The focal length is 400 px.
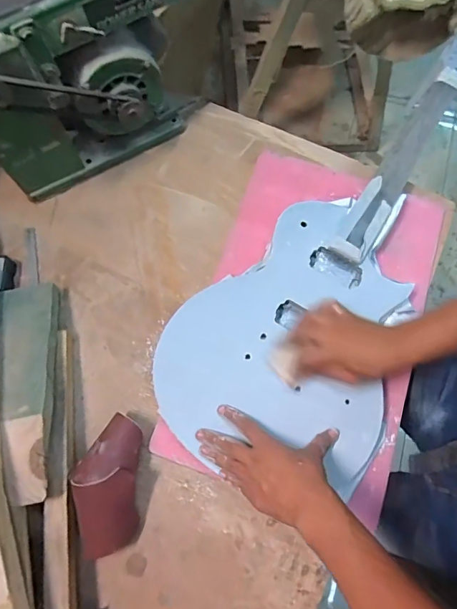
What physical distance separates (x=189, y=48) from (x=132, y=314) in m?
1.31

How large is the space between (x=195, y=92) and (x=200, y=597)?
1614mm

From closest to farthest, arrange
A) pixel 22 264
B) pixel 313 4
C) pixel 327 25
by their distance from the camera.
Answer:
1. pixel 22 264
2. pixel 313 4
3. pixel 327 25

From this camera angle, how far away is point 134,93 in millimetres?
610

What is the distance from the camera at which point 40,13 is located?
47.2 centimetres

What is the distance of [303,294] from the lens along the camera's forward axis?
0.59 metres

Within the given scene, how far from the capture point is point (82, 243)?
2.197 feet

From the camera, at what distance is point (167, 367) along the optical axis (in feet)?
1.82

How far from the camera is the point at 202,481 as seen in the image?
57.1 centimetres

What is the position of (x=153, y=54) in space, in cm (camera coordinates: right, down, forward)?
(-11.4, -38.2, 60.5)

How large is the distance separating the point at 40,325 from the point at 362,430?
0.47 meters

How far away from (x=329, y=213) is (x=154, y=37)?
369mm

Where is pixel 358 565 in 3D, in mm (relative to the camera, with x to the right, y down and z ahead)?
(113, 225, 346)

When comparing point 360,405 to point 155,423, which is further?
point 155,423

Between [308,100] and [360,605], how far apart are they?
165.4 cm

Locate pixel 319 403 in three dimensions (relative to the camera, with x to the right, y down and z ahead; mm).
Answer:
(127, 136, 551)

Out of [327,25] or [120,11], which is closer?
[120,11]

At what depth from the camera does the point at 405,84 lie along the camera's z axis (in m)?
1.54

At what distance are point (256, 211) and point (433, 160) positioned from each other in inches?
44.35

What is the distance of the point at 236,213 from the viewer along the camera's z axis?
0.69 m

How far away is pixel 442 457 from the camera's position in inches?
17.96

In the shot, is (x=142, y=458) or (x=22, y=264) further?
(x=22, y=264)

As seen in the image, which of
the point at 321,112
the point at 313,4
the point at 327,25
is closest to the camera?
the point at 313,4
